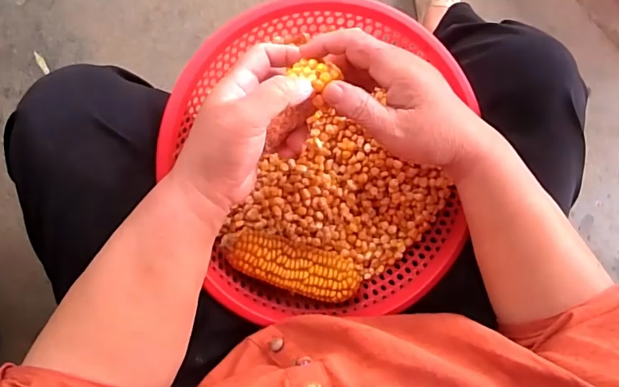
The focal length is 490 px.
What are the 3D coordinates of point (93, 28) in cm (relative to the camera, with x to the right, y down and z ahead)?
(-38.1, -27.7, 76.8)

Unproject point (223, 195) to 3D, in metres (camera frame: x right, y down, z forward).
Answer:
(-0.062, 0.002, 0.353)

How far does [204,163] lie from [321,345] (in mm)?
184

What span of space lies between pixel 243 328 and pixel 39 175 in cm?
22.0

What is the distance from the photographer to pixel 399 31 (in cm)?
42.2

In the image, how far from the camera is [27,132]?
354mm

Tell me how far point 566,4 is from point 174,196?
40.33 inches

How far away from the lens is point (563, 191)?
0.435 m

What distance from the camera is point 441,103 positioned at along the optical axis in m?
0.350

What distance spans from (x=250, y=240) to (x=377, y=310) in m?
0.138

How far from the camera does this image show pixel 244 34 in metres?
0.413

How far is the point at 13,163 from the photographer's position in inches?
14.97

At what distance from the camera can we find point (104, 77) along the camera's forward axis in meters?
0.387

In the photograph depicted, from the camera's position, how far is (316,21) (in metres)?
0.436

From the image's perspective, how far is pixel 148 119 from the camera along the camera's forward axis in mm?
403

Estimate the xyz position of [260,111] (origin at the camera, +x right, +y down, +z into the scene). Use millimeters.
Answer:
(-33, -56, 331)
